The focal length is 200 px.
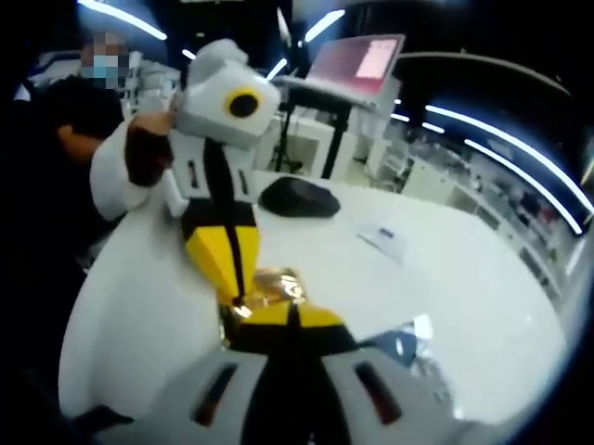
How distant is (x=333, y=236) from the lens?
0.731ft

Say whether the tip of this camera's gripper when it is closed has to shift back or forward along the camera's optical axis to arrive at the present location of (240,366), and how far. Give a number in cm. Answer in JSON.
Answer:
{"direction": "back", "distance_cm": 7.4}

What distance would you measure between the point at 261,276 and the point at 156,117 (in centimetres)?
16.7

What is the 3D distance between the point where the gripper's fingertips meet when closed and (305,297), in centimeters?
1.6

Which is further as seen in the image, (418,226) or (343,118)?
(343,118)

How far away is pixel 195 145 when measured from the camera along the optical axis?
135mm

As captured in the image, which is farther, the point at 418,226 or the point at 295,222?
the point at 418,226

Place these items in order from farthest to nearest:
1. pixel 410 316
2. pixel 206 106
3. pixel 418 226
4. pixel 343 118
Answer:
1. pixel 343 118
2. pixel 418 226
3. pixel 410 316
4. pixel 206 106

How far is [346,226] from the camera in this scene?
25.1cm

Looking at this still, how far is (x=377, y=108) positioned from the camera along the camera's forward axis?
36.1 cm

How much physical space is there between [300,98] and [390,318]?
460mm

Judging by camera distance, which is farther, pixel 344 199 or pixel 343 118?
pixel 343 118

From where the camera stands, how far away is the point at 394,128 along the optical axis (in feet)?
13.386

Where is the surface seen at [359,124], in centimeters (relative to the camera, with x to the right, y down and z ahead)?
(137.8, -206.5, 367.0)

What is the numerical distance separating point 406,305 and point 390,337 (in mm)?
46

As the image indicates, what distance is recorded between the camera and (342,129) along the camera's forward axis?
583 mm

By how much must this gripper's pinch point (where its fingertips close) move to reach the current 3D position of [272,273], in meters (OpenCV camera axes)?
(-0.030, -0.012, 0.027)

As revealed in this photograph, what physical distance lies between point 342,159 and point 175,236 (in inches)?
72.30

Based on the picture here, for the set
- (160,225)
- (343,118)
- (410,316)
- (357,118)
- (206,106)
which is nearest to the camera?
(206,106)

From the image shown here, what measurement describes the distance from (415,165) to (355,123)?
6.394 ft

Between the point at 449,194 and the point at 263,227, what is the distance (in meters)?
2.536

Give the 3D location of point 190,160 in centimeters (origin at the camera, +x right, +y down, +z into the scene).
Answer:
(-8.1, -4.6, 12.9)

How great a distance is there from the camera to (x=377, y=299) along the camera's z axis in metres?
0.153

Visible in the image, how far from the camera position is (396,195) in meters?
0.435

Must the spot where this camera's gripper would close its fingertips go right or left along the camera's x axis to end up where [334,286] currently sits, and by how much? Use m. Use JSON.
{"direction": "right", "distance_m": 0.022}

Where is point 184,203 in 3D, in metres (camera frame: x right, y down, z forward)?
(-0.076, -0.012, 0.118)

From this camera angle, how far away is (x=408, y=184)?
246.7 cm
